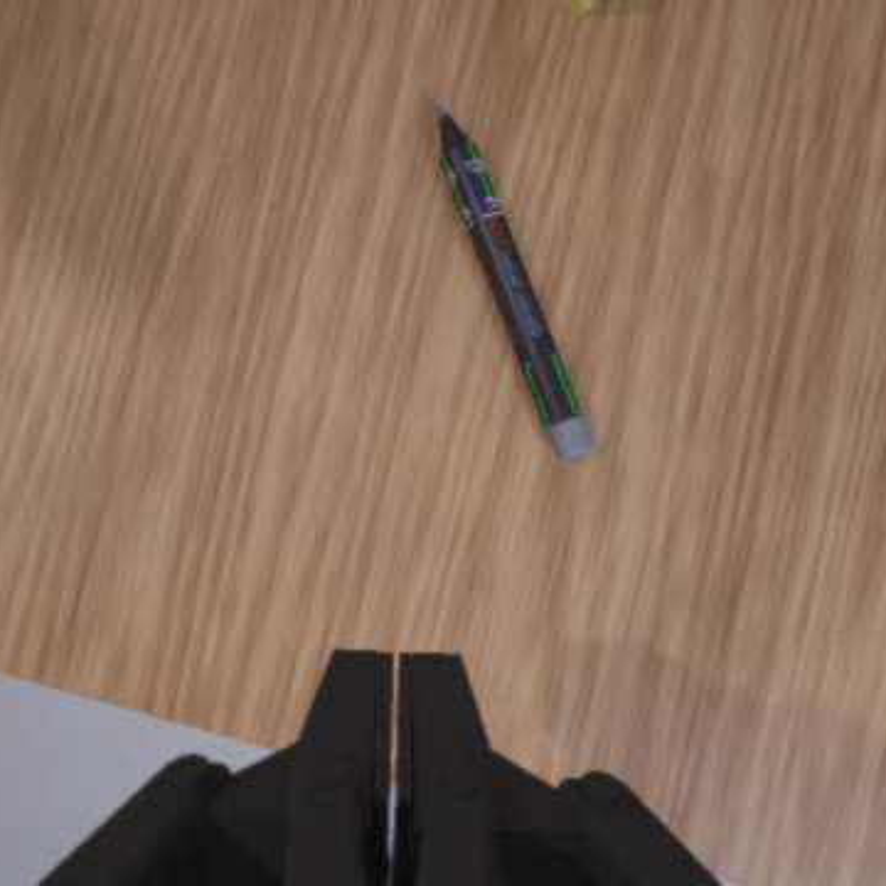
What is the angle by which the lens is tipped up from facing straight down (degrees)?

2°.

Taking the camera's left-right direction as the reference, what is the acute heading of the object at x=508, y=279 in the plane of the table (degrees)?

69°.

